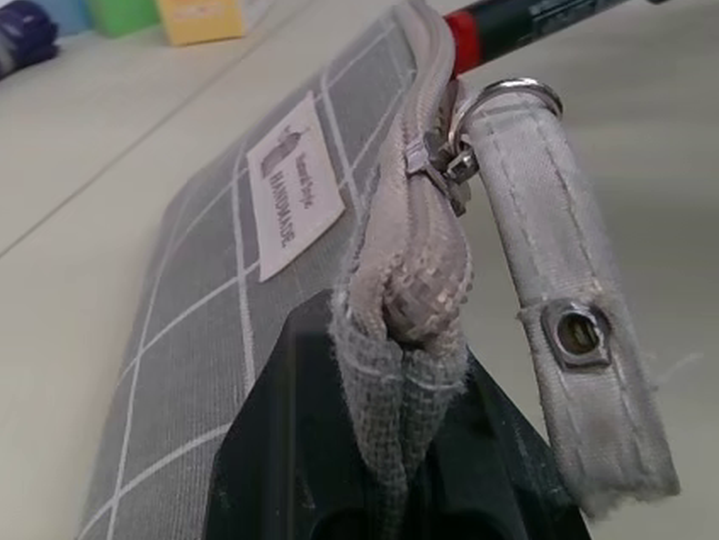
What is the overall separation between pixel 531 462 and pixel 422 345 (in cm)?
1.6

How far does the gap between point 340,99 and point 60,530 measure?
0.121 metres

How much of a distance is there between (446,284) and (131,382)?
111 millimetres

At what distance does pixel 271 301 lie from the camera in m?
0.138

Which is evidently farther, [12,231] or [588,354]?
[12,231]

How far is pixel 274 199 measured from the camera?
0.162 meters

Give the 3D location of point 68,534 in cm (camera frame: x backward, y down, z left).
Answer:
(-14.3, 5.8, 6.3)

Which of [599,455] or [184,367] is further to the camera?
[184,367]

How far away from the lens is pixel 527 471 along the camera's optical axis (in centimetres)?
6.7

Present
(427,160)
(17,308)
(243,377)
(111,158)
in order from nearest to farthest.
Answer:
(427,160) < (243,377) < (17,308) < (111,158)

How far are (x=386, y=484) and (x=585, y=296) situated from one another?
26mm

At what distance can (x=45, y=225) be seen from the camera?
0.278 meters

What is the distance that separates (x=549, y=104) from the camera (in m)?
0.083

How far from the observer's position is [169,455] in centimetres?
12.7

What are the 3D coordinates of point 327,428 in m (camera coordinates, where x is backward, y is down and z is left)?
(-0.063, 0.015, 0.003)

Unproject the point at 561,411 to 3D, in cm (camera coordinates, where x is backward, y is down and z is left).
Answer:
(-6.5, 1.3, -1.9)

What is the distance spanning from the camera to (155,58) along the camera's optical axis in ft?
1.563

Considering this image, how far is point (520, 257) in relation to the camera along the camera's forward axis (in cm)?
7.0

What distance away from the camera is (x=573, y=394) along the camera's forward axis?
6.5 centimetres

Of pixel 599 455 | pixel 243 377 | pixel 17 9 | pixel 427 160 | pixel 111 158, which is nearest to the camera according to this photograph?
pixel 599 455

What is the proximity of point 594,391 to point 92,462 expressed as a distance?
0.432ft

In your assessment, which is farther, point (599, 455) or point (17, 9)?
point (17, 9)

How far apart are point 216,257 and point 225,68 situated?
0.289 m
